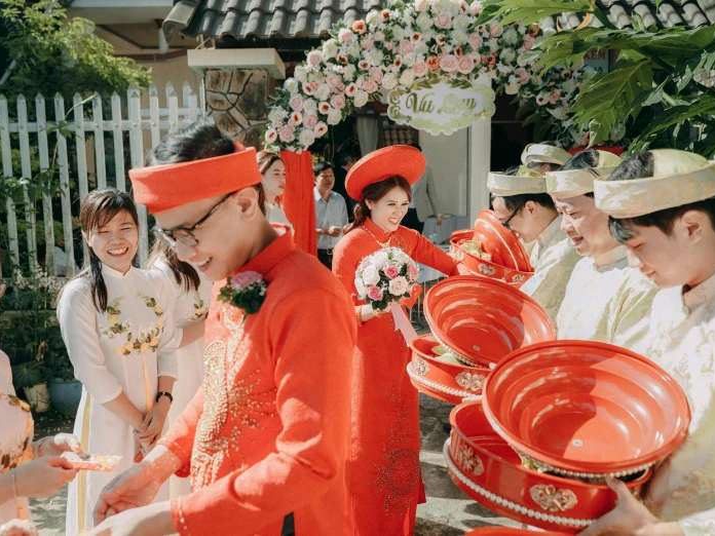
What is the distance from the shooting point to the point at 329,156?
10.4m

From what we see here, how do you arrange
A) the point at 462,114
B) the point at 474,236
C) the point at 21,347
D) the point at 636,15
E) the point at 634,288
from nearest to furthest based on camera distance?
the point at 634,288
the point at 636,15
the point at 474,236
the point at 462,114
the point at 21,347

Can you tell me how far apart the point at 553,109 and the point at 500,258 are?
5.25 ft

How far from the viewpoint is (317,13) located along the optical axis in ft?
20.3

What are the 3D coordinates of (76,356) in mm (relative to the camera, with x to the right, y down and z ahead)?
(-1173, 371, 2618)

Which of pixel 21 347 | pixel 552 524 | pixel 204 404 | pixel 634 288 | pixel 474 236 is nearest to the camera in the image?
pixel 552 524

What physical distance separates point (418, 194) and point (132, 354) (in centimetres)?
673

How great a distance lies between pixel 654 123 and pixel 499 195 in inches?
50.0

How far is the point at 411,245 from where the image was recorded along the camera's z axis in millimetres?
3882

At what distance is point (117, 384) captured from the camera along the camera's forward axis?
267cm

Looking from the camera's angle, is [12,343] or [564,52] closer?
[564,52]

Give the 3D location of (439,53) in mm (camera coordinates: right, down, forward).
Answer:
(582, -1526, 4425)

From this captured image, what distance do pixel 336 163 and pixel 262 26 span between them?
4762 millimetres

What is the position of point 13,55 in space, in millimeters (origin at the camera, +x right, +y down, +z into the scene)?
(-4090, -2526, 7476)

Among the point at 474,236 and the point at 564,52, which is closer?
the point at 564,52

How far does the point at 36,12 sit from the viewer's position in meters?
7.57

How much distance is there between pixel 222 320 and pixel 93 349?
4.21 ft

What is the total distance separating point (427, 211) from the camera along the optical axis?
9242 millimetres

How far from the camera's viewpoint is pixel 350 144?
34.7ft

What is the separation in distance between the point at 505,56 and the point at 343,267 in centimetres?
202

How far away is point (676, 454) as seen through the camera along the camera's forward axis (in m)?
1.38

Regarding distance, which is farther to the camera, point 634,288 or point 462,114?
point 462,114

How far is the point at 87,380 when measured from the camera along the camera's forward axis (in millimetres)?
2598
